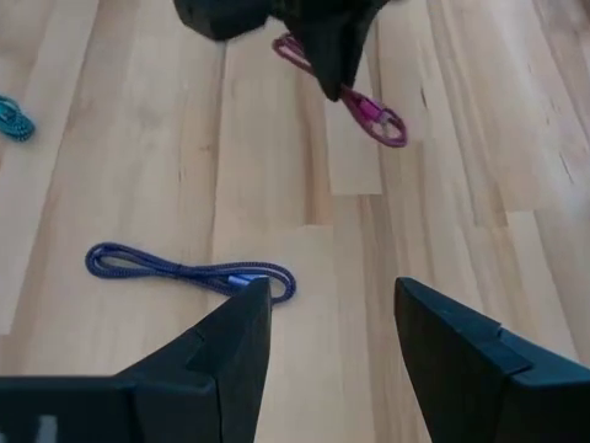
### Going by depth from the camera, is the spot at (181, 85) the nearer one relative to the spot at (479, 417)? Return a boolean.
False

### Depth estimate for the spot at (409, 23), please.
Around 15.8 inches

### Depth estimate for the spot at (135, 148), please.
Around 13.5 inches

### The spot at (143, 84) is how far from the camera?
Around 14.7 inches

